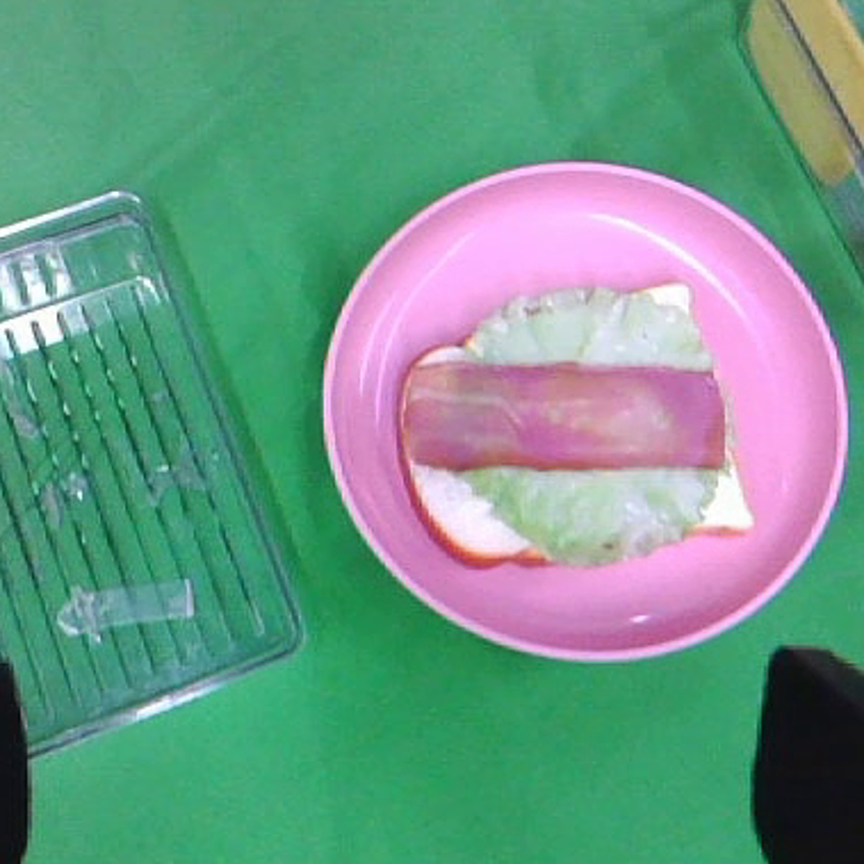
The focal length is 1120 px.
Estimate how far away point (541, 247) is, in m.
0.49
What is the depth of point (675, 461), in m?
0.45
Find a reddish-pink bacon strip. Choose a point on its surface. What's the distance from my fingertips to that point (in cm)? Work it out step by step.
Where the fingertips would meet: pixel (386, 733), depth ≈ 12.1 cm
Reddish-pink bacon strip: pixel (470, 413), depth ≈ 45.1 cm
Ahead = object depth − fingertip depth = 45.1 − 12.1 = 33.0 cm
Right of the fingertips ≈ 3.4 cm
Down from the fingertips ≈ -4.1 cm
Total distance = √(ahead² + right² + down²) = √(33.0² + 3.4² + (-4.1)²) = 33.4 cm
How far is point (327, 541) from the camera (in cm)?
46.8
